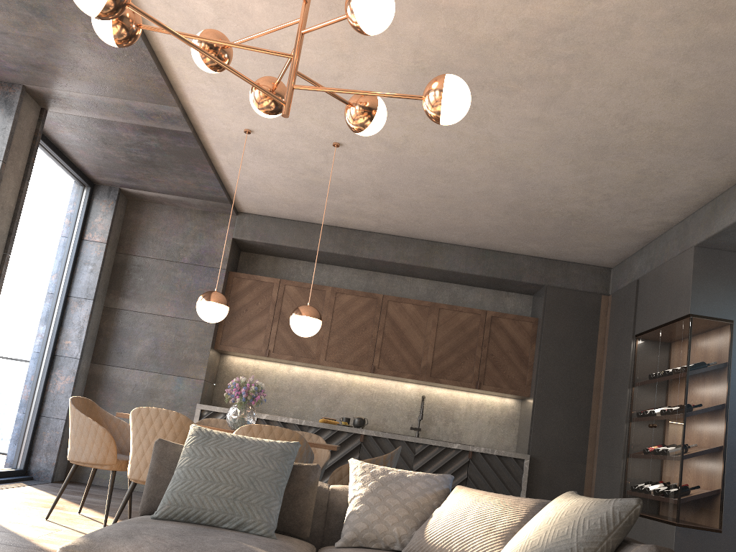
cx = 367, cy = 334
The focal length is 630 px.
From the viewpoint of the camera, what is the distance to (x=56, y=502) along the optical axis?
4.25 meters

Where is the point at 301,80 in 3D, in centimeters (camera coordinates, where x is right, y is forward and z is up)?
(-43, 413, 165)

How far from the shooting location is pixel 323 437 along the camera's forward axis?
640 cm

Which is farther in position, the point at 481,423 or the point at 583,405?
the point at 481,423

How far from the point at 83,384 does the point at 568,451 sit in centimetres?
499

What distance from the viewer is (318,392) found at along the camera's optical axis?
7039 millimetres

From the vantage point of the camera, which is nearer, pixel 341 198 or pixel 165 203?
pixel 341 198

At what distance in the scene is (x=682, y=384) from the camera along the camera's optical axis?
4958 mm

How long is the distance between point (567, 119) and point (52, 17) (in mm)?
3225

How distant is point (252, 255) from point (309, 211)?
1107 millimetres

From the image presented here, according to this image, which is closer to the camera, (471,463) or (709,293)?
(709,293)

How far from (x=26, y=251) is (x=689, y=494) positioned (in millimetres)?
5796

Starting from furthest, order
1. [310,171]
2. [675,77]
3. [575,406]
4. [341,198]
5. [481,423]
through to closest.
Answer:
[481,423] > [575,406] > [341,198] > [310,171] > [675,77]

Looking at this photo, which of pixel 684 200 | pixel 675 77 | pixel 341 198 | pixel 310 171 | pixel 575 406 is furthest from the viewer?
pixel 575 406

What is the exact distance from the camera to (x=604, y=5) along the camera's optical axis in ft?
10.1

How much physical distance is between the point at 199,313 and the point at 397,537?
2558 millimetres

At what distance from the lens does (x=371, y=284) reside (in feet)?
23.8

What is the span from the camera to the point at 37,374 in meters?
6.07

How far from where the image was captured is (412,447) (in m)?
6.40

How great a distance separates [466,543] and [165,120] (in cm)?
394

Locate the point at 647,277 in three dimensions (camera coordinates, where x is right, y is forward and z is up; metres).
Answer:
(2.59, 5.90, 0.53)

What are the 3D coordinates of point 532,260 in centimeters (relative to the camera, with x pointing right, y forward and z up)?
(177, 683, 79)

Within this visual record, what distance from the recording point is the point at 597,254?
21.3 ft
